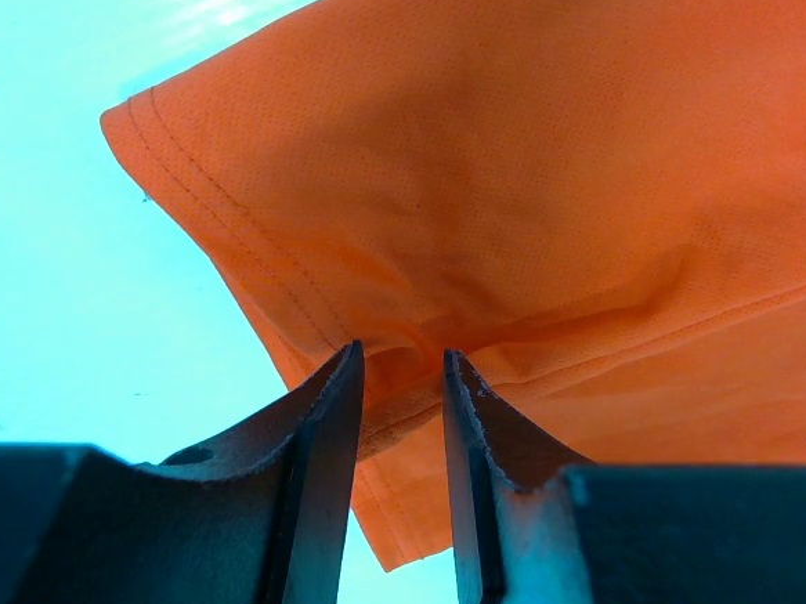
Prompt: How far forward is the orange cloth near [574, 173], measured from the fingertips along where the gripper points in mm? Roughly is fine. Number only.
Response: 41

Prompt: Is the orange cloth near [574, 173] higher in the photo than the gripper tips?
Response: yes

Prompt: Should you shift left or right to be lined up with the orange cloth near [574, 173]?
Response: right

